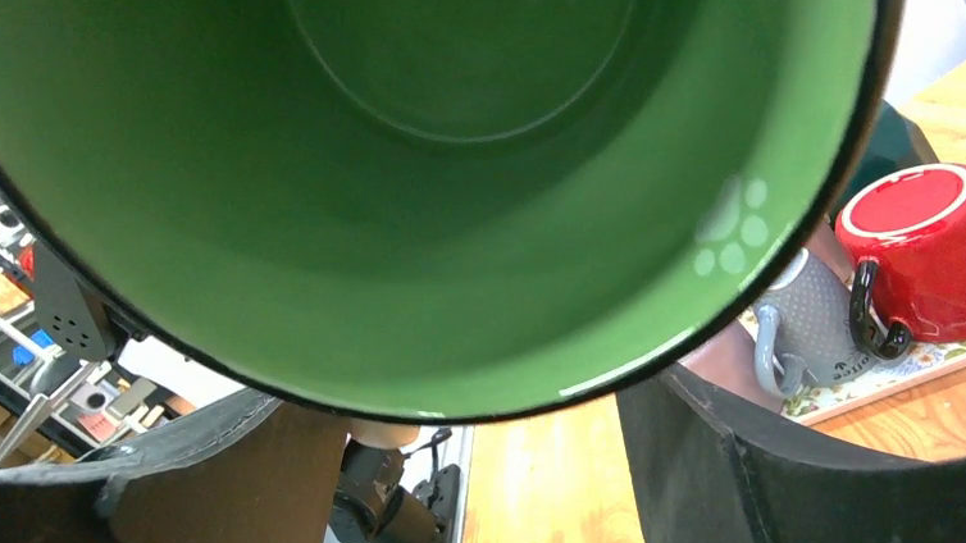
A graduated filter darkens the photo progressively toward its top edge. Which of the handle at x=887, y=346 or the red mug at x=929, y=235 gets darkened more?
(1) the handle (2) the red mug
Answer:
2
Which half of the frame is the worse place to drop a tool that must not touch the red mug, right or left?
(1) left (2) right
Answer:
2
